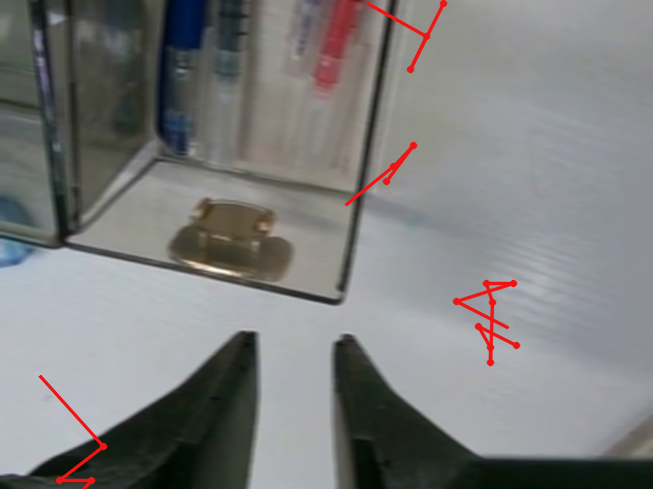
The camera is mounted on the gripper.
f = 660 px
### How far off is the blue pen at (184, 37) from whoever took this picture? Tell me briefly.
From where the picture was taken, the blue pen at (184, 37) is about 8.0 in away.

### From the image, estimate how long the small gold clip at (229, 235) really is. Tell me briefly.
The maximum extent of the small gold clip at (229, 235) is roughly 1.4 in.

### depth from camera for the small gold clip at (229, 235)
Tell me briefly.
The z-distance from the camera to the small gold clip at (229, 235) is 8.0 in.

